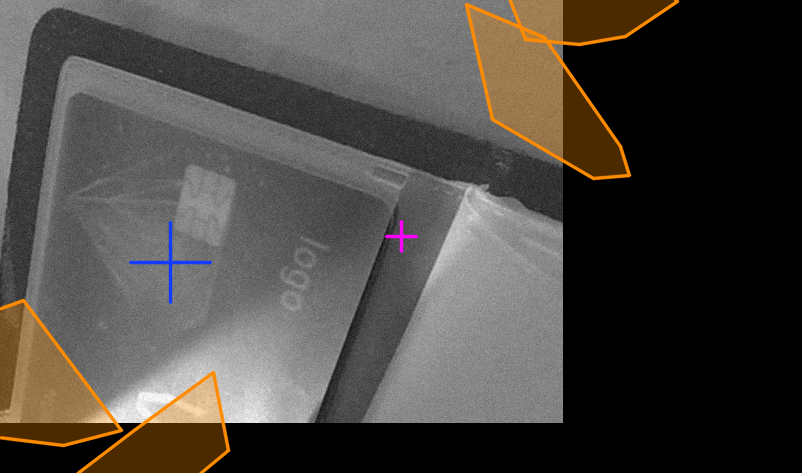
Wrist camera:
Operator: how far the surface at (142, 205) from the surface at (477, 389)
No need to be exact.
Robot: Roughly 5 centimetres
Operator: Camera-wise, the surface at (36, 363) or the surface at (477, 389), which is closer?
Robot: The surface at (477, 389)
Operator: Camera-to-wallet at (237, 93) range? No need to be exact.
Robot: Roughly 8 centimetres
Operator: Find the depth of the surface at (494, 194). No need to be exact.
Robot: Roughly 8 centimetres
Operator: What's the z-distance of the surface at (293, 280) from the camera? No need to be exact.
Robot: Roughly 8 centimetres
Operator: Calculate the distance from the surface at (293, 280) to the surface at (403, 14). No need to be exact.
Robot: Roughly 4 centimetres
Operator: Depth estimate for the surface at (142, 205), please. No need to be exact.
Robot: Roughly 9 centimetres
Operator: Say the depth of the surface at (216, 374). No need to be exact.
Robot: Roughly 9 centimetres
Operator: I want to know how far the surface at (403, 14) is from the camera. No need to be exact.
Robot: Roughly 8 centimetres
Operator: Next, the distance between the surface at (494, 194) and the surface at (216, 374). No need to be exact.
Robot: Roughly 5 centimetres
